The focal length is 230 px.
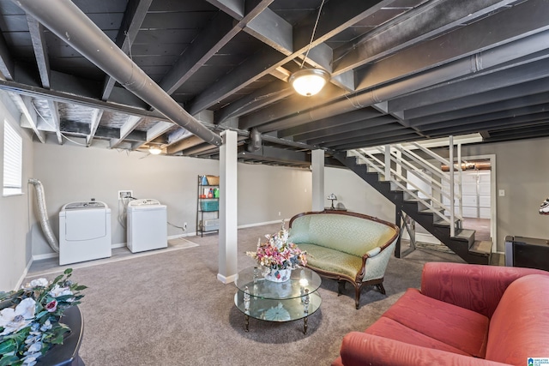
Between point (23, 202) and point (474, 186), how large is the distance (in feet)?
45.8

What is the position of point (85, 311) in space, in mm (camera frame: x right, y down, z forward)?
(-2028, 1380, 2457)

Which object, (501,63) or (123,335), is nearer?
(501,63)

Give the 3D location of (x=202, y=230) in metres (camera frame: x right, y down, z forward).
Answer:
(-1.89, 1.23, 5.96)

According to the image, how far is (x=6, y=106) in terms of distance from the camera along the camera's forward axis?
99.0 inches

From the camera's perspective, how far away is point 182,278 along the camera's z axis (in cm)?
333

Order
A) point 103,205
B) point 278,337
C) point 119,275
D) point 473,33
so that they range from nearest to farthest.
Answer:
point 473,33
point 278,337
point 119,275
point 103,205

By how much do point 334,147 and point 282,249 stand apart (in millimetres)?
3101

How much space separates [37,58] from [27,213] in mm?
3560

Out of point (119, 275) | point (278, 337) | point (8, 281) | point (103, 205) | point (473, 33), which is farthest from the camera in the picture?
point (103, 205)

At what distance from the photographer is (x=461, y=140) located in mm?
4574

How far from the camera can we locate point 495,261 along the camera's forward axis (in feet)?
13.0

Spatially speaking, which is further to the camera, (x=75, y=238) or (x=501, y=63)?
(x=75, y=238)

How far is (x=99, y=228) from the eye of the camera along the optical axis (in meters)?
4.19

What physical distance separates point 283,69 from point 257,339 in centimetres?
226

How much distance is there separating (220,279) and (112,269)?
1876mm

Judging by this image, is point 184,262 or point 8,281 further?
point 184,262

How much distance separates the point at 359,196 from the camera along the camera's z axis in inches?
262

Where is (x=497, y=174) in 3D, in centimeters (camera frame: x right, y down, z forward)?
(440, -17, 453)

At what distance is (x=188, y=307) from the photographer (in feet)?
8.37

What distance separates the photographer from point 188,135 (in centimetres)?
363

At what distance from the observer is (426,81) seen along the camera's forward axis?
1842mm

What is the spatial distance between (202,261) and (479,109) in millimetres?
4444
